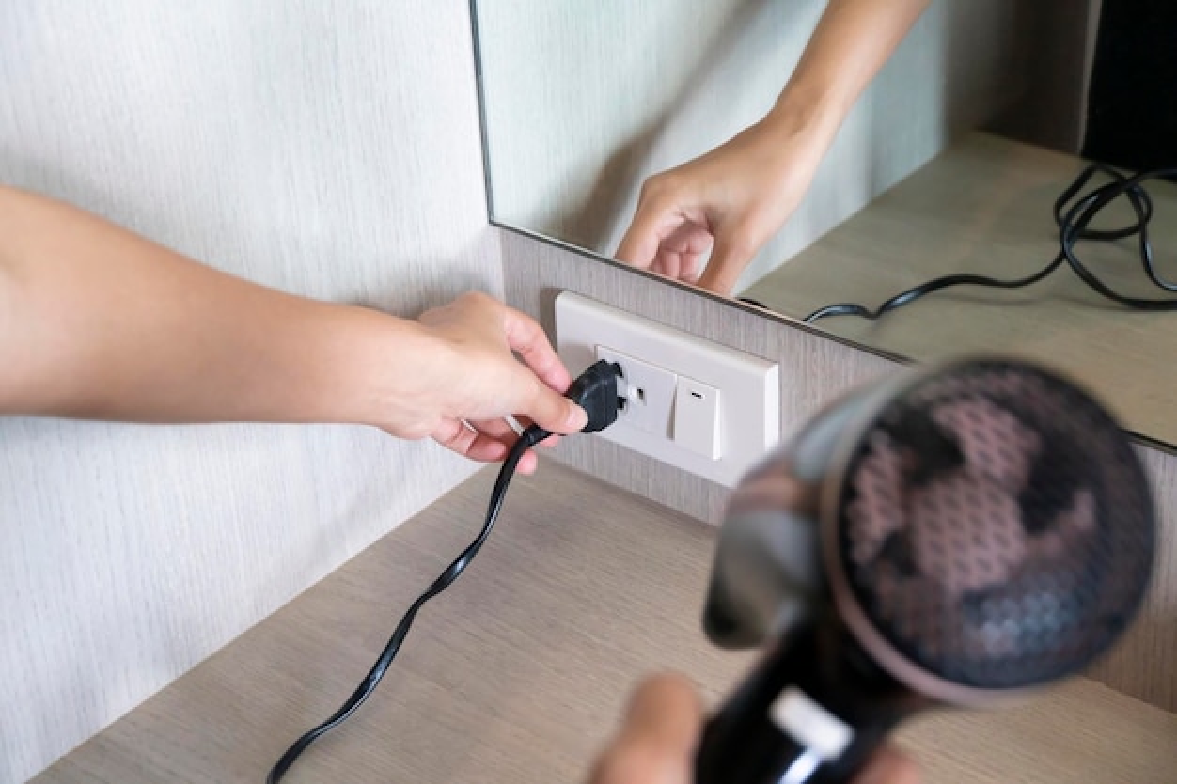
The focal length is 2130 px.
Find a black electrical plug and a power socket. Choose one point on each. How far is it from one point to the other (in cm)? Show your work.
Black electrical plug: at (591, 399), depth ~ 96.9 cm
Power socket: at (677, 390), depth ~ 95.9 cm
Offset across the image ~ 3.9 cm
Depth offset = 96.9 - 95.9 = 1.0 cm
Distance = sqrt(offset across the image**2 + depth offset**2) = sqrt(3.9**2 + 1.0**2) = 4.0 cm
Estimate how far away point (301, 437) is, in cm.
93.6
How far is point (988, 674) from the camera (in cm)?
59.4
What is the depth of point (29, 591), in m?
0.847
